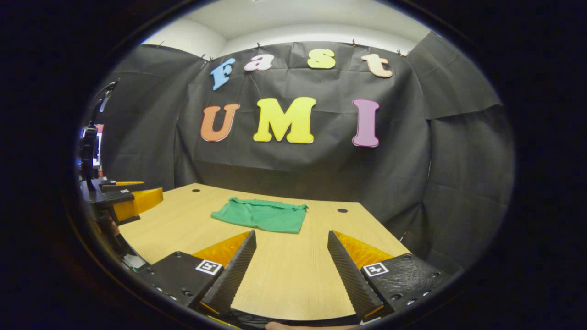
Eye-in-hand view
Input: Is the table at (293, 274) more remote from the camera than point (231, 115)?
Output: No.
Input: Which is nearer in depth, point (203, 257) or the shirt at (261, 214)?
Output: Point (203, 257).
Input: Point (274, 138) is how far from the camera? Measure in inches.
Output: Approx. 31.8 inches.
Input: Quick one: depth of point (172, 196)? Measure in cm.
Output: Approx. 59.8 centimetres.
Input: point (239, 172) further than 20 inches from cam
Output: Yes.
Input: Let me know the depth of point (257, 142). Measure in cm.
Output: Approx. 82.1 centimetres.
